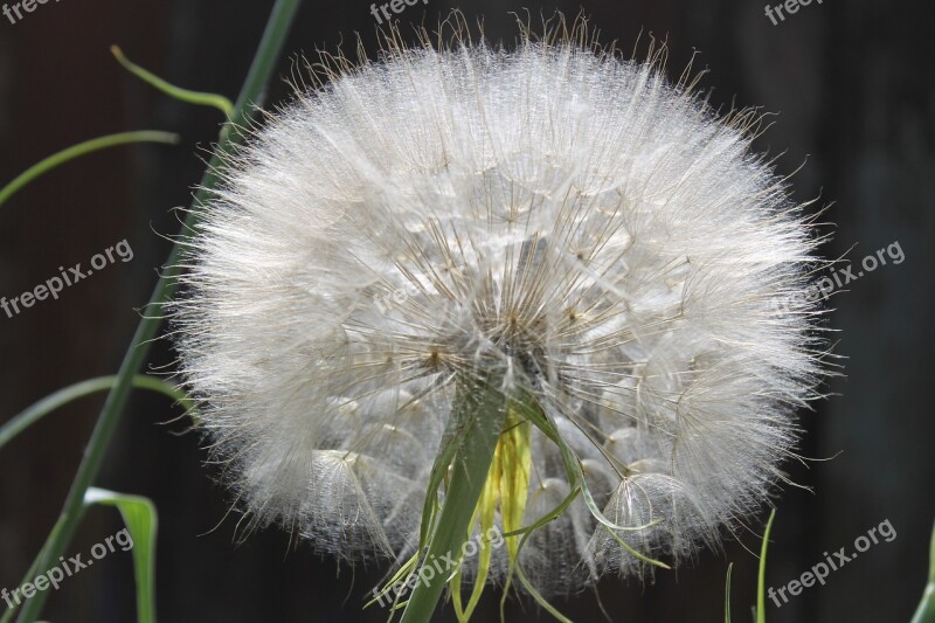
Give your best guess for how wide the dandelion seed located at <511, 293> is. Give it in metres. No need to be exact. Probably around 0.08 m.
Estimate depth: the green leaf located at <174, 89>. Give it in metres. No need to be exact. Approximately 0.22 m.
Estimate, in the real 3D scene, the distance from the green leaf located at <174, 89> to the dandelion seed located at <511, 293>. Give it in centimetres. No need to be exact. It comes to 6 cm.
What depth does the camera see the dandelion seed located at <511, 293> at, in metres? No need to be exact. Roughly 0.20 m from the viewpoint.
